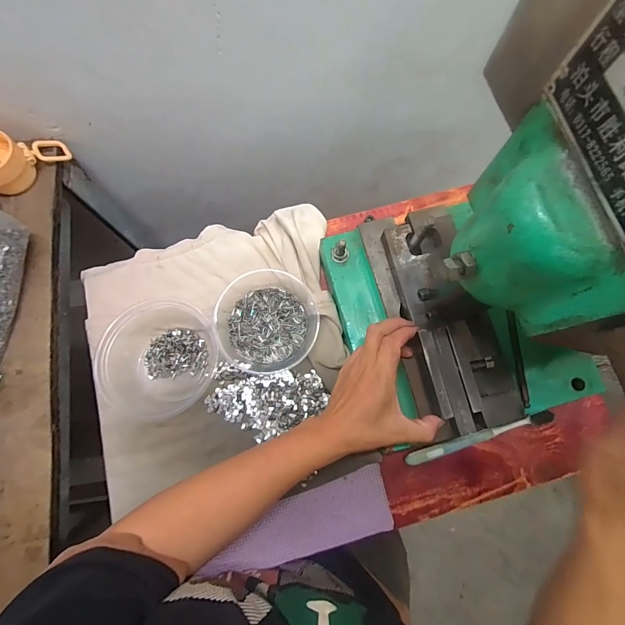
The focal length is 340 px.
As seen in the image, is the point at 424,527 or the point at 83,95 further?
the point at 424,527

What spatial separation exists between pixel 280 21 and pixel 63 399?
0.51 m

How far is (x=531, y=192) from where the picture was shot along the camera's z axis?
0.16 meters

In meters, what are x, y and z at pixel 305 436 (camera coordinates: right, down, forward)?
(-0.006, 0.118, 0.322)

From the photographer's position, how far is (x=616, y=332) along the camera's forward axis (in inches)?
6.56

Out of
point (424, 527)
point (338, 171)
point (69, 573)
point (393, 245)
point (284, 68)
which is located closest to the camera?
point (69, 573)

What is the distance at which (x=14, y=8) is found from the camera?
342mm

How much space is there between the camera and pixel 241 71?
0.42 m

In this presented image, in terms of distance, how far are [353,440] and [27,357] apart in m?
0.39

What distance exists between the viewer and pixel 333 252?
15.97 inches

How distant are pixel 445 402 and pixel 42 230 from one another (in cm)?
51.9

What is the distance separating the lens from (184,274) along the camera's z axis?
0.46m

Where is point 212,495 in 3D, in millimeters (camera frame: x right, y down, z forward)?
(-89, 162, 300)

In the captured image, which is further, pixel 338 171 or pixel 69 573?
pixel 338 171

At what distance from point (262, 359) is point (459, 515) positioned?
1016 millimetres

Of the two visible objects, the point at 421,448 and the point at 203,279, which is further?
the point at 203,279

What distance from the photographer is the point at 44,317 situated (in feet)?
1.34

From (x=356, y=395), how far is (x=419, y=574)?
3.635ft

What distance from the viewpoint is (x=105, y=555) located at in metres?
0.26

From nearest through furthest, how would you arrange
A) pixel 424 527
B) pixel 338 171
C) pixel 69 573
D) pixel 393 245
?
pixel 69 573 → pixel 393 245 → pixel 338 171 → pixel 424 527

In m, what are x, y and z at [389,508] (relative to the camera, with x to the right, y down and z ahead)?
(0.089, 0.227, 0.392)

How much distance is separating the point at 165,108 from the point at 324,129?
0.782ft

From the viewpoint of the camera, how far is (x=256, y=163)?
2.040 ft
